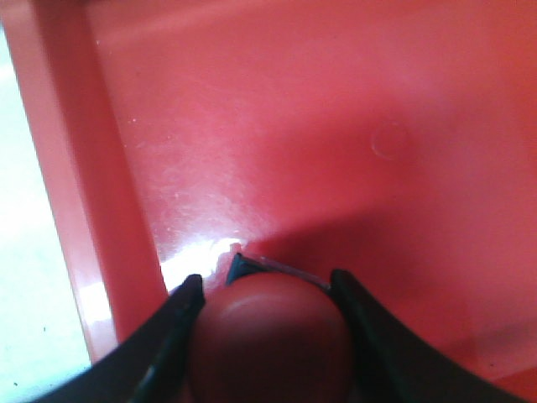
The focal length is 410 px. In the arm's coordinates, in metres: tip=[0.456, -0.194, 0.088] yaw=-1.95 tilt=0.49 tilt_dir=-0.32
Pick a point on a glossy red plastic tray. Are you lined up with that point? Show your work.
Glossy red plastic tray: at (357, 136)
Where the gripper would land: (276, 305)
Offset right in the picture ~ 0.036 m
Offset up in the picture ~ 0.065 m
Picture right, in the arm's axes = (cos(yaw), sin(yaw)) = (cos(-1.95), sin(-1.95)) = (-0.370, -0.929)
Picture up, in the arm's axes = (-sin(yaw), cos(yaw)) = (0.929, -0.370)
Move = offset right * picture right + offset up * picture up = 0.036 * (-0.370, -0.929) + 0.065 * (0.929, -0.370) = (0.047, -0.057) m
New position = tip + move = (0.456, -0.194) + (0.047, -0.057) = (0.503, -0.251) m
Length of the move = sqrt(0.047**2 + (-0.057)**2) = 0.074 m
Lined up (within 0.02 m)? 0.074 >= 0.02, so no
